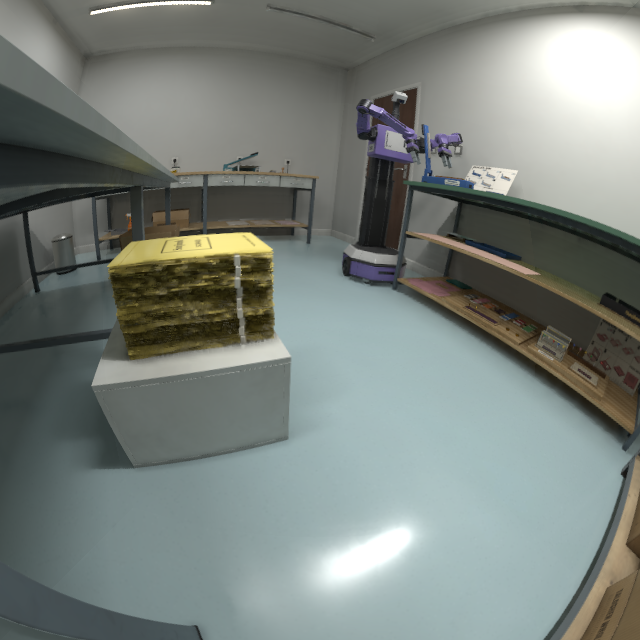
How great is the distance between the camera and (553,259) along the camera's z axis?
1369 mm

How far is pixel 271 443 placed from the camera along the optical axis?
732 millimetres

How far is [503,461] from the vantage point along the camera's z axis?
67.7 cm

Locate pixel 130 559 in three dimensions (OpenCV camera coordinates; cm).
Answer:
(-41.6, 52.5, 33.7)

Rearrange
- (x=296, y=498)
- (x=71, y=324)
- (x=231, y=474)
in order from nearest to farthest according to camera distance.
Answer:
(x=296, y=498) < (x=231, y=474) < (x=71, y=324)

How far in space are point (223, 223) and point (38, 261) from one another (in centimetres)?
219.2

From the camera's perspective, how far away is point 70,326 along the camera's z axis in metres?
1.115

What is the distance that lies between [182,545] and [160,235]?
1663mm

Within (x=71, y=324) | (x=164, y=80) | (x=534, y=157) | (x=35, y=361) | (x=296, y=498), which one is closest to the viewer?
(x=296, y=498)

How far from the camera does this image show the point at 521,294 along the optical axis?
5.406 ft

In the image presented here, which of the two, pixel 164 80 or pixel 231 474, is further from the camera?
pixel 164 80

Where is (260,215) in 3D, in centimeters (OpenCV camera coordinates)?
(-81.0, -142.2, 352.3)

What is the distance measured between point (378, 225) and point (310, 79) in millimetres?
2725

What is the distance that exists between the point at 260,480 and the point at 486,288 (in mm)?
2092

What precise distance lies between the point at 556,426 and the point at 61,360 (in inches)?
85.88

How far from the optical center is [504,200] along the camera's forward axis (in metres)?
1.089

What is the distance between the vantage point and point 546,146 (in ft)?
3.865

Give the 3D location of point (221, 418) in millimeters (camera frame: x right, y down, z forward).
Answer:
(-239, 239, 614)

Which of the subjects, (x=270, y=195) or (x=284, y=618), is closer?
(x=284, y=618)

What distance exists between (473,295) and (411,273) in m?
0.896

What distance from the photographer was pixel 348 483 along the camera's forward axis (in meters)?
0.634

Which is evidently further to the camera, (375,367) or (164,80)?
(164,80)

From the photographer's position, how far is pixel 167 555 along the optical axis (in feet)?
1.246
